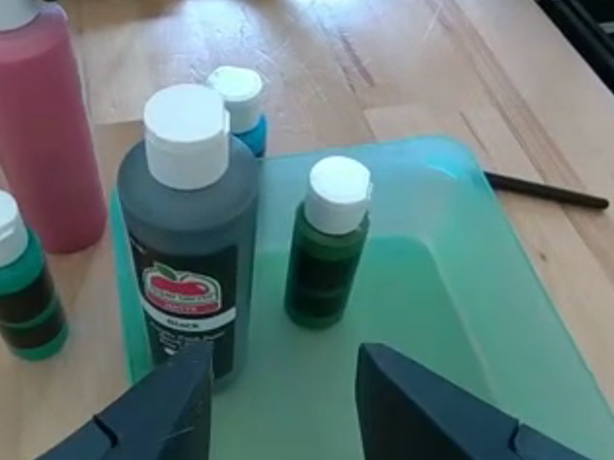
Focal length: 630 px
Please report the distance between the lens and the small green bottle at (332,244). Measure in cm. Depth: 28.4 cm.
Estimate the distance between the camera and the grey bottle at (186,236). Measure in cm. Roughly 20.3 cm.
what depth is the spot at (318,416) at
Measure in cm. Close to 30.8 cm.
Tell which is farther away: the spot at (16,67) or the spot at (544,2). The farther one is the spot at (544,2).
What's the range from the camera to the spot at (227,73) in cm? 30.8 cm from the camera.
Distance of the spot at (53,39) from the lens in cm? Somewhere near 26.1 cm.
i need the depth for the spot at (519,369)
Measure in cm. I'd estimate 33.8 cm.
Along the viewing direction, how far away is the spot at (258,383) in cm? The spot at (258,383) sits about 31.5 cm away.
